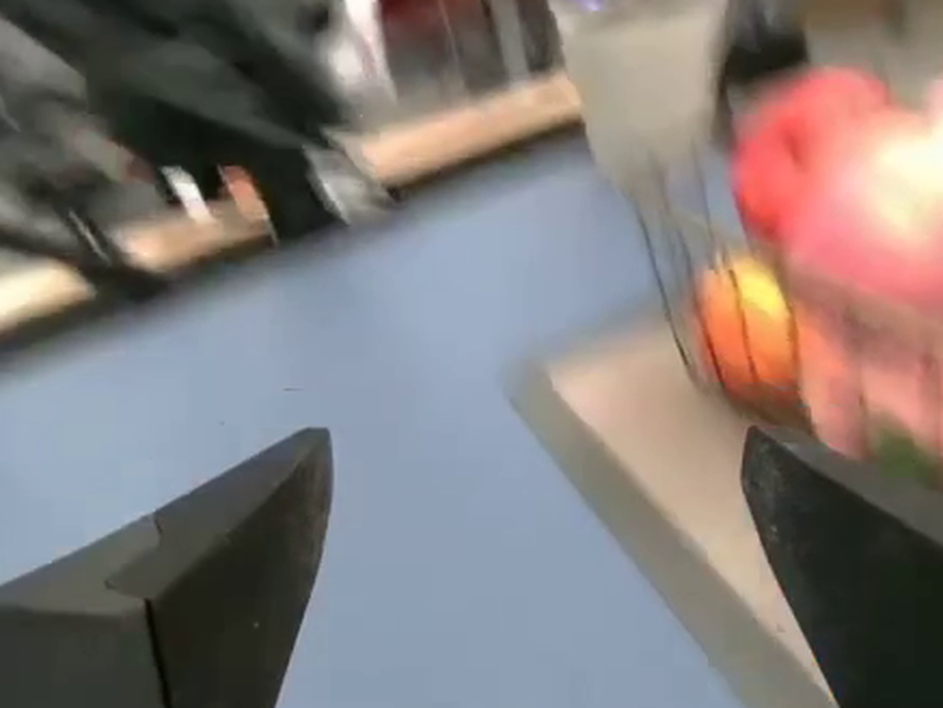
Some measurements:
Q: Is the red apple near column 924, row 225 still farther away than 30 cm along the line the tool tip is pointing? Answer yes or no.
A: No
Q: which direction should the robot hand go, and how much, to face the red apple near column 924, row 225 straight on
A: 12.8 cm right, 1.3 cm up
